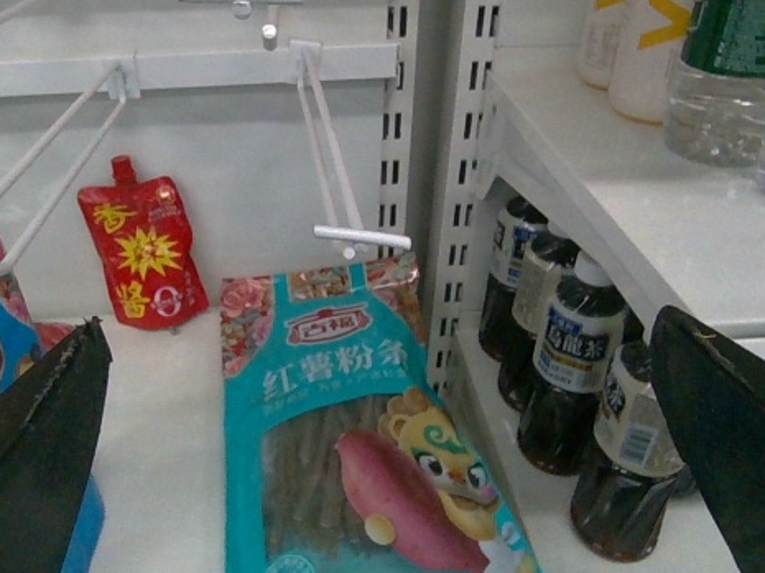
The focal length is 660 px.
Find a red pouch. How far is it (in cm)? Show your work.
Position in the image: (139, 223)
Endpoints: (101, 256), (190, 227)
Span in the image = √((190 - 101)² + (256 - 227)²) = 94 px
Actual span ≈ 9.0 cm
Depth = focal length · actual span / span in the image = 660 · 9.0 / 94 = 63.2 cm
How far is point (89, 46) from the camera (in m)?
0.529
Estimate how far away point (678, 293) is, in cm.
31.1
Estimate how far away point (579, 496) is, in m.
0.506
